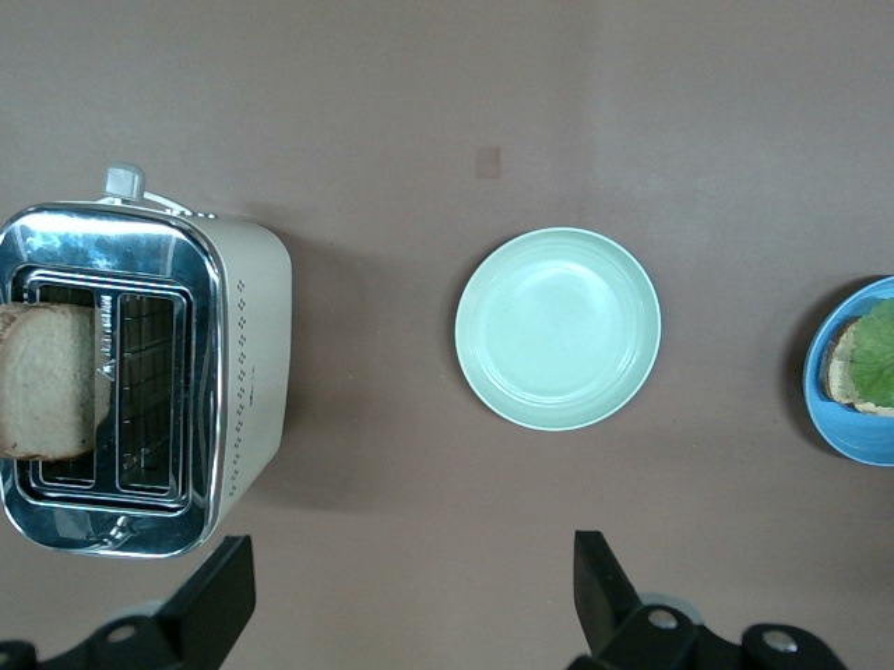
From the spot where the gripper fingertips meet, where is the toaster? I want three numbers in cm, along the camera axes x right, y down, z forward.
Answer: (-16.0, -9.6, 18.5)
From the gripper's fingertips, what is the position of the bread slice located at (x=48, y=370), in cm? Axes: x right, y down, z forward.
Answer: (-24.4, -4.4, 17.4)
